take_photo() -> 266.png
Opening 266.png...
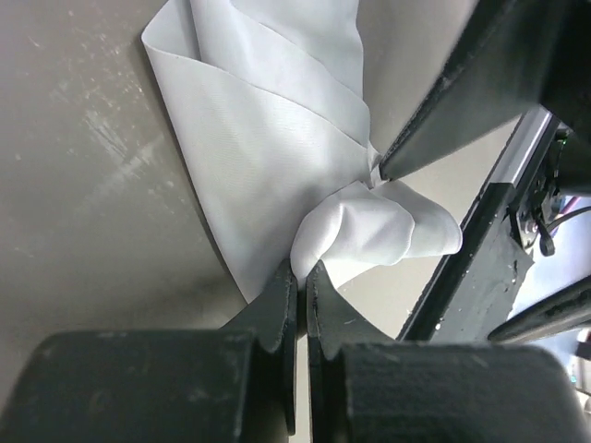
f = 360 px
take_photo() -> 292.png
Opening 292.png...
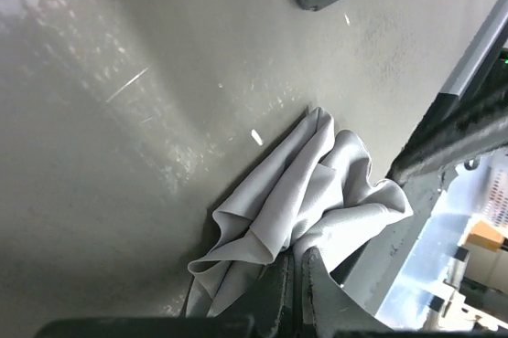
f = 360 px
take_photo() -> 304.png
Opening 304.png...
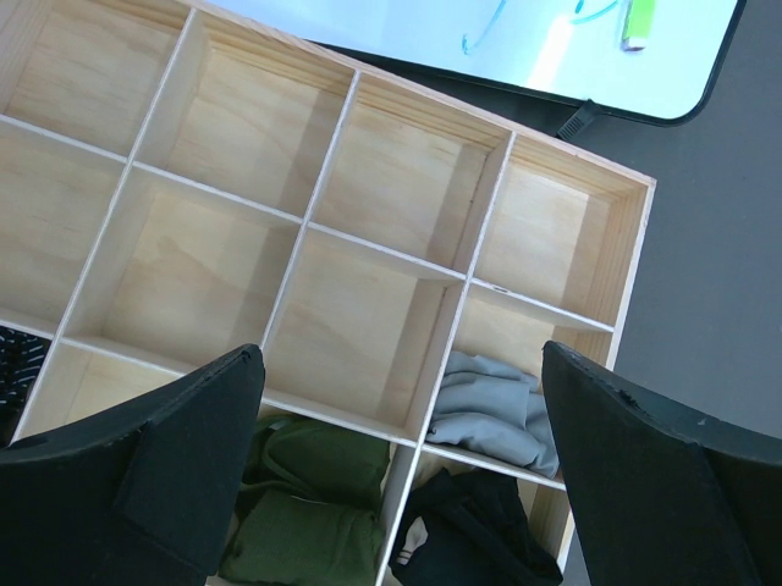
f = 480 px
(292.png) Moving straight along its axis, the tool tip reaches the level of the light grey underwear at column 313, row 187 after 1.1 centimetres.
